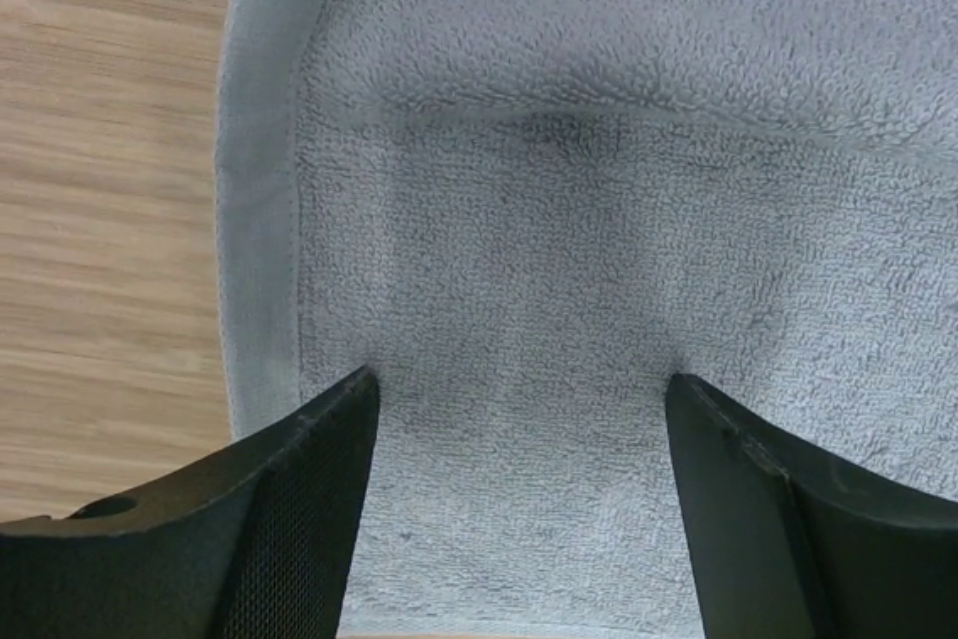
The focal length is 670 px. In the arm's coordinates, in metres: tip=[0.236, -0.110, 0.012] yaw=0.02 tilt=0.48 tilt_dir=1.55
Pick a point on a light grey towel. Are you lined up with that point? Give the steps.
Light grey towel: at (558, 152)
Where the gripper would land: (527, 380)
Offset right in the picture ≈ 0.006 m
Offset up in the picture ≈ 0.052 m
Picture right, in the arm's axes = (cos(yaw), sin(yaw)) = (cos(0.02), sin(0.02)) = (1.000, 0.020)
Picture up, in the arm's axes = (-sin(yaw), cos(yaw)) = (-0.020, 1.000)
Move = offset right * picture right + offset up * picture up = 0.006 * (1.000, 0.020) + 0.052 * (-0.020, 1.000) = (0.005, 0.052) m
Target = tip + move = (0.236, -0.110) + (0.005, 0.052) = (0.241, -0.058) m
Length of the move = sqrt(0.005^2 + 0.052^2) = 0.052 m
Lined up (within 0.02 m)? 0.052 >= 0.02, so no
